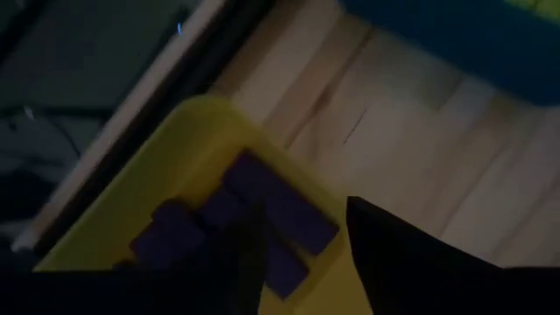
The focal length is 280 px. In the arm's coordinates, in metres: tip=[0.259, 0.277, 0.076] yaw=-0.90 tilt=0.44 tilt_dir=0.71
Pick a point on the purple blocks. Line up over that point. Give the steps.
Purple blocks: pixel (279, 213)
Going straight down, the gripper lands at: (302, 202)
Error right in the image ≈ -0.012 m
Error up in the image ≈ -0.006 m
Image right, in the arm's axes = (cos(yaw), sin(yaw)) = (cos(-0.90), sin(-0.90)) = (0.622, -0.783)
Image up, in the arm's axes = (-sin(yaw), cos(yaw)) = (0.783, 0.622)
Move = error right · image right + error up · image up = -0.012 · (0.622, -0.783) + (-0.006) · (0.783, 0.622) = (-0.012, 0.006) m
Target = tip + move = (0.259, 0.277) + (-0.012, 0.006) = (0.247, 0.283) m
Distance to move = √((-0.012)² + 0.006²) = 0.013 m
Lined up before the move (within 0.02 m)? 0.013 < 0.02, so yes
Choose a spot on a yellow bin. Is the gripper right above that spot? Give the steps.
Yellow bin: pixel (157, 166)
Going straight down, the gripper lands at: (302, 202)
Error right in the image ≈ -0.086 m
Error up in the image ≈ 0.021 m
Image right, in the arm's axes = (cos(yaw), sin(yaw)) = (cos(-0.90), sin(-0.90)) = (0.622, -0.783)
Image up, in the arm's axes = (-sin(yaw), cos(yaw)) = (0.783, 0.622)
Move = error right · image right + error up · image up = -0.086 · (0.622, -0.783) + 0.021 · (0.783, 0.622) = (-0.037, 0.080) m
Target = tip + move = (0.259, 0.277) + (-0.037, 0.080) = (0.222, 0.357) m
Distance to move = √((-0.037)² + 0.080²) = 0.088 m
Lined up (within 0.02 m)? 0.088 ≥ 0.02, so no
